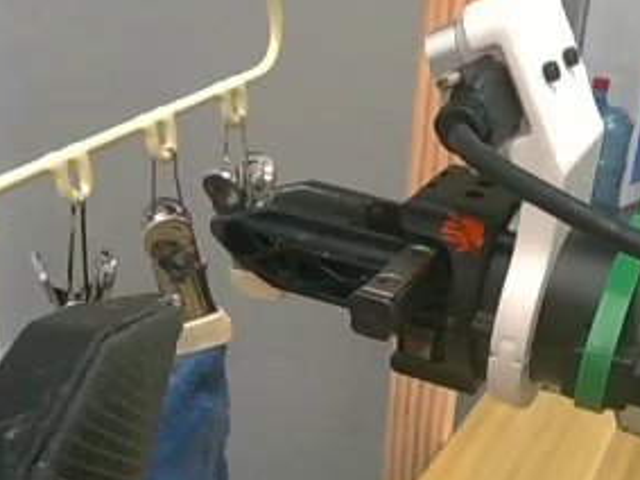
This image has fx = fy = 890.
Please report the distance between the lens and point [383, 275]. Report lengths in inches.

About 9.6 inches.

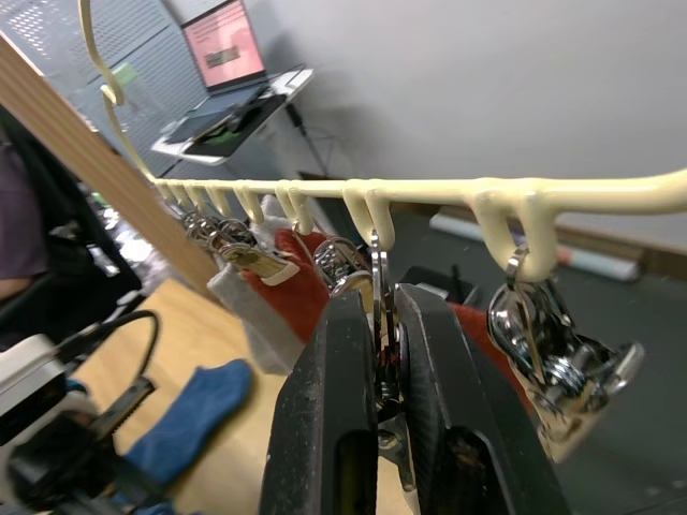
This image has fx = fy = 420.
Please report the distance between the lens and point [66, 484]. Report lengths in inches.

About 8.6 inches.

